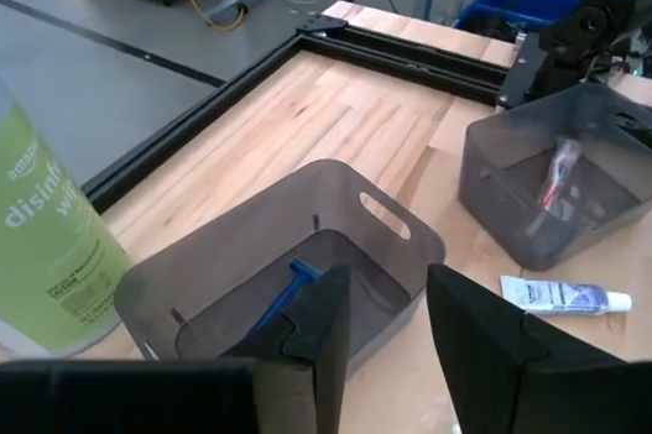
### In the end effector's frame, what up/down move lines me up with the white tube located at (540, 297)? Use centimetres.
For the arm to point straight at the white tube located at (540, 297), its up/down shift in the gripper's frame is 12.6 cm down.

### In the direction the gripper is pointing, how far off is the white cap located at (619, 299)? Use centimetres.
The white cap located at (619, 299) is 19.0 cm ahead.

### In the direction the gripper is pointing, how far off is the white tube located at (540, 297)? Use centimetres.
The white tube located at (540, 297) is 19.9 cm ahead.

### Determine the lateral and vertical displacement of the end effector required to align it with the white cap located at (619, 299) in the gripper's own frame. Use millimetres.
The sideways and vertical offset from the gripper's axis to the white cap located at (619, 299) is 209 mm to the right and 123 mm down.

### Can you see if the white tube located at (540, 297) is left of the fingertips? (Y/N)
N.

